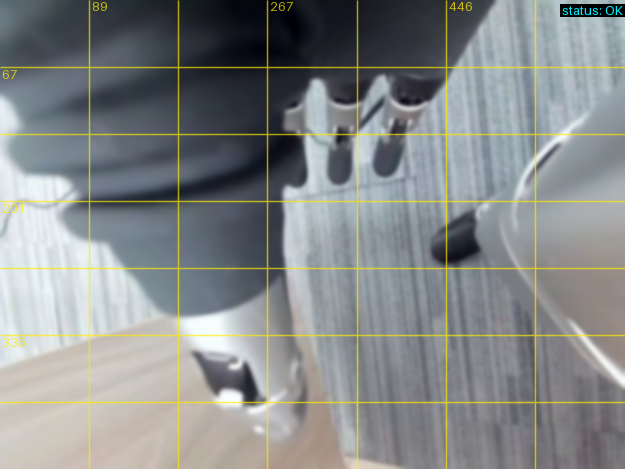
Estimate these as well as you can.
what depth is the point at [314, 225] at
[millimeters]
Roughly 647mm
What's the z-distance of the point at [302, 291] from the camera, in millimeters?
Roughly 670mm
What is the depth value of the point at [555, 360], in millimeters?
Roughly 494mm
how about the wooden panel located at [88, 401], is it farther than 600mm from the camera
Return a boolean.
False
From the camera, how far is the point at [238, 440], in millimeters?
Roughly 388mm
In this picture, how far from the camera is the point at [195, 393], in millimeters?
Roughly 351mm
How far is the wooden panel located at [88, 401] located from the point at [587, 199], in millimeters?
Roughly 366mm
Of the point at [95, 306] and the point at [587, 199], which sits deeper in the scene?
The point at [95, 306]
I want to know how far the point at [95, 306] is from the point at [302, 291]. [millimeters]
Roughly 727mm
